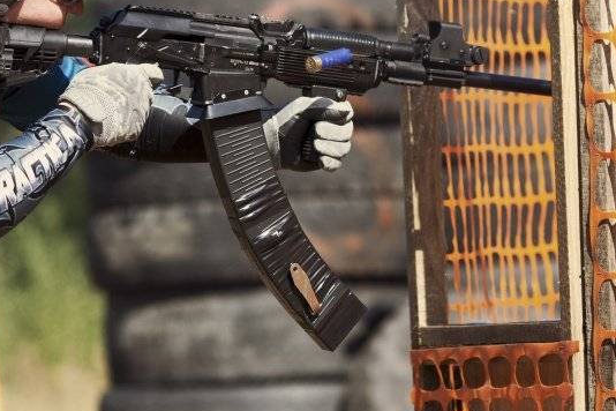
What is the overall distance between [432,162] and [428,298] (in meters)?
0.38

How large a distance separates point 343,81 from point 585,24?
1.10 meters

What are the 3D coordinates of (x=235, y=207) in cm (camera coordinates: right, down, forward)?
(-19, 0, 909)

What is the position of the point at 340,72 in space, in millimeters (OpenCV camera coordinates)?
(87, -354, 9294)

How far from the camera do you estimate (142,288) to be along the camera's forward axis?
16956 mm

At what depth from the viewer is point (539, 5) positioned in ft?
51.1

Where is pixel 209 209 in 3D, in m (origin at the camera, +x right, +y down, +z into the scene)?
(-0.47, 0.02, 16.53)

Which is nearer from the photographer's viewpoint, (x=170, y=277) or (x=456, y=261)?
(x=456, y=261)

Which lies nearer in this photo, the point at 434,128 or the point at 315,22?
the point at 434,128

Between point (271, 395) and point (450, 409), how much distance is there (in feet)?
22.8

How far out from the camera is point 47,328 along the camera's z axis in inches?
1284

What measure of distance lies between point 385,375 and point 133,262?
76.8 inches

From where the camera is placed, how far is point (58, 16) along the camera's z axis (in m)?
8.37

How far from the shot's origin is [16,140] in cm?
794

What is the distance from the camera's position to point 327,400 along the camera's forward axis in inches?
631

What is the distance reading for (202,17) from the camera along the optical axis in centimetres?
900

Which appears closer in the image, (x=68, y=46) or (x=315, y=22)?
(x=68, y=46)

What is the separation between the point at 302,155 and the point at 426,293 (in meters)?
0.54

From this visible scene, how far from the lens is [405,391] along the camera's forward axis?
15488mm

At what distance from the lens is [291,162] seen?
31.2ft

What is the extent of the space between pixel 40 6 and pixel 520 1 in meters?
2.58
